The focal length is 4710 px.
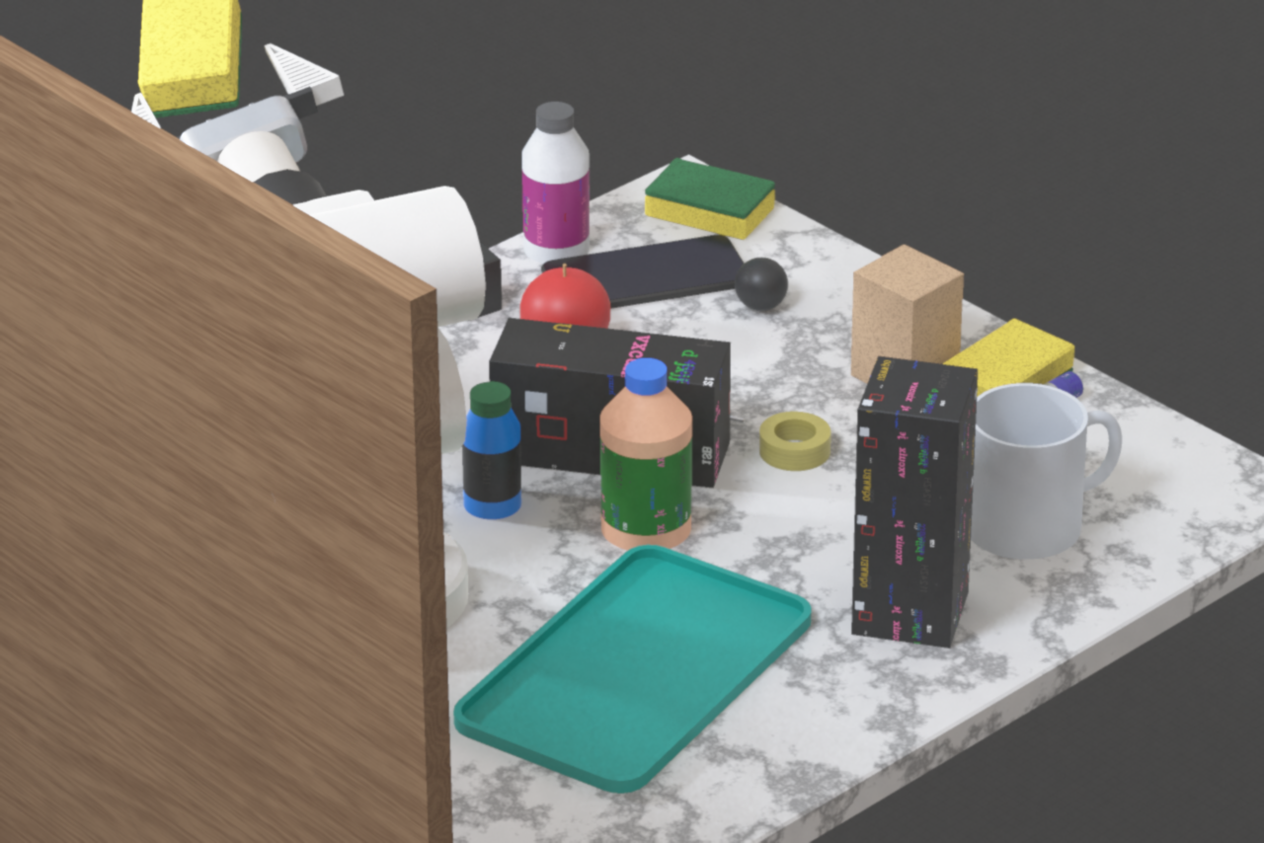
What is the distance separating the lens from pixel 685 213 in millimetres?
3839

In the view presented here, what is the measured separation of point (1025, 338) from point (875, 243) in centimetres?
184.7

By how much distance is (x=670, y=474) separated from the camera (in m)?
3.422

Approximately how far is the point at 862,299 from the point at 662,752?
1.702 ft

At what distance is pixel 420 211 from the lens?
3176 millimetres

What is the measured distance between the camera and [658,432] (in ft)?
11.164

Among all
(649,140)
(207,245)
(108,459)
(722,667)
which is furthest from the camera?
(649,140)

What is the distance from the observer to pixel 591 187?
5.603m

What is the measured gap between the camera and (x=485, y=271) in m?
3.708

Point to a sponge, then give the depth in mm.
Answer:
(190, 55), 3542 mm

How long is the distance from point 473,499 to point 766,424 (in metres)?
0.238

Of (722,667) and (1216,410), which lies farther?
(1216,410)

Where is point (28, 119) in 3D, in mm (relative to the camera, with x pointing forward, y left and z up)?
(2934, 376, 188)

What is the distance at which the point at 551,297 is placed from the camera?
3.641m

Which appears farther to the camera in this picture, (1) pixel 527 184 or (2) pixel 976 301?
(2) pixel 976 301

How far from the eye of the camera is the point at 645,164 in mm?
5648

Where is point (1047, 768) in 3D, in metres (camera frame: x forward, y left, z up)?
(4.644, -0.409, -0.342)

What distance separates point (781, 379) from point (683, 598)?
1.014ft
